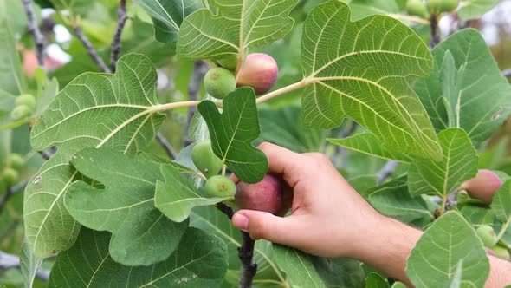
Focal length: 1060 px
Now find how far the ripe purple fig at (261, 195) is from the lobed leaf at (80, 130). I need it in centimeters. Just the number. -> 15.4
Now find how far pixel (277, 225) is from pixel (339, 68). I need it in centimeters. Just the number. -> 14.2
Now find how far pixel (121, 119) is from pixel (378, 117). I need it in centimeters. Just the number. -> 21.1
How far from the camera would you say pixel (378, 117) is? I need it in centimeters. Just the number. -> 87.4
What distance is the ripe purple fig at (261, 195) from the camera at? I need it in centimeters. Just the number. -> 85.2
How far is the lobed leaf at (80, 130) from where the picture was taken? I need it in centimeters. Just the number. -> 84.8
I'd like the distance from the camera to pixel (339, 68). I need it in centimeters. Just the number. -> 86.4
